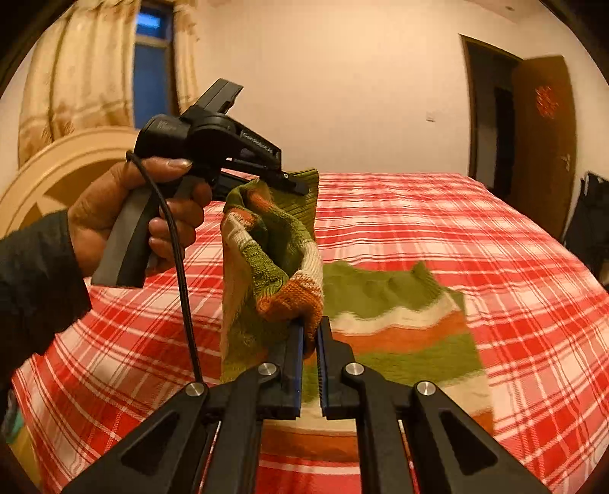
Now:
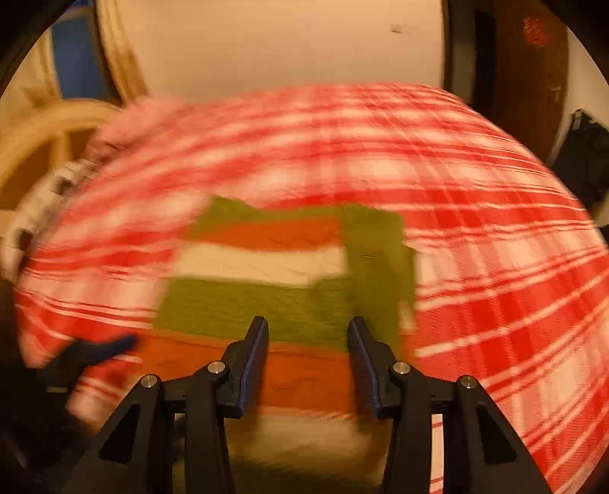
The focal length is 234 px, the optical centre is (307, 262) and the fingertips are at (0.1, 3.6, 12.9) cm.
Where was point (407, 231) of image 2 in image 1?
[453, 287]
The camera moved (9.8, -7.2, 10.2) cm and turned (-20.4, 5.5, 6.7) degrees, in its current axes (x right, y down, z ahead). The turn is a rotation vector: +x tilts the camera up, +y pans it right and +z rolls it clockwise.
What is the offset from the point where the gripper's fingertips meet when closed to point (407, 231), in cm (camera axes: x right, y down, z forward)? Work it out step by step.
In image 1: (453, 287)
Lens distortion: too large to triangulate
Depth by eye ≈ 22.9 cm
Right of the camera ≈ 10.5 cm
Down from the camera ≈ -3.2 cm
From the fingertips = (right, down, depth) - fingertips = (10.5, -3.2, 22.9) - (0.1, 3.6, 12.9) = (10.4, -6.8, 10.0) cm
Between the fingers? no
